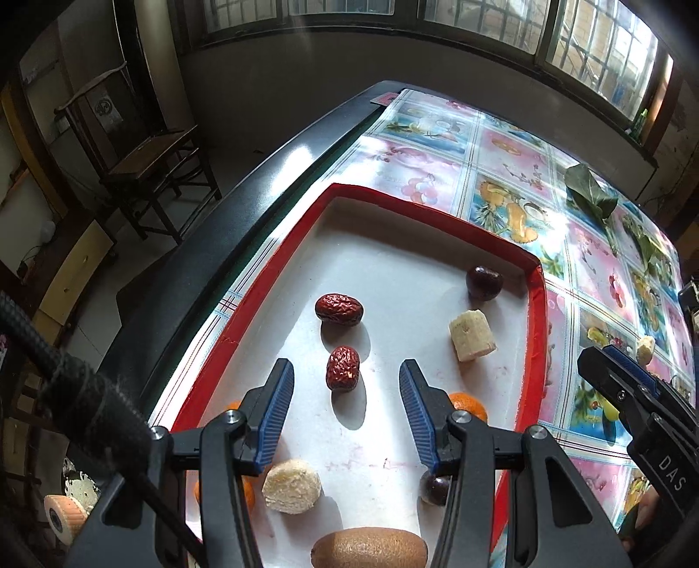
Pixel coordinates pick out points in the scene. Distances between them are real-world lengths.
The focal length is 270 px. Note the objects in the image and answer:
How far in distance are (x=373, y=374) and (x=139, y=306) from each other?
20.5 cm

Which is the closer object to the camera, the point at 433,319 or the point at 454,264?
the point at 433,319

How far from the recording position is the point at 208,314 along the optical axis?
0.19 metres

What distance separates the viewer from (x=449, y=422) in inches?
2.93

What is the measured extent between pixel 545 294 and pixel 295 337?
0.649 ft

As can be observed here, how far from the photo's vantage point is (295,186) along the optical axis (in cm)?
26.2

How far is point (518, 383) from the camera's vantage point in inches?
6.44

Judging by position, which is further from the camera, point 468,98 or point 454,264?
point 468,98

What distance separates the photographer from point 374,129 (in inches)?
13.29

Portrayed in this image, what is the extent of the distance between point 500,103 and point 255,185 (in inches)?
45.87

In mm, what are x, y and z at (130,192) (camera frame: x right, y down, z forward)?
(-948, -455, 833)

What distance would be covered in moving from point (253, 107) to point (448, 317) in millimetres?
1599

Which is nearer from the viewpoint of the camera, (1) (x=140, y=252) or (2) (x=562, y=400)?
(2) (x=562, y=400)

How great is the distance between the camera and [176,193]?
1352mm

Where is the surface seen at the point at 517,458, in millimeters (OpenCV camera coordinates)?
(55, 52, 62)

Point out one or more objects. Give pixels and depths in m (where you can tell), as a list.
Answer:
- round pale slice (292, 486): 0.116 m
- red-rimmed tray (280, 262): 0.191 m
- pale cut fruit chunk (472, 334): 0.160 m
- dark cherry (484, 283): 0.184 m
- kiwi (369, 548)

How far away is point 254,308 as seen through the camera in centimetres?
17.7

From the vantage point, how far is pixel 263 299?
0.602ft
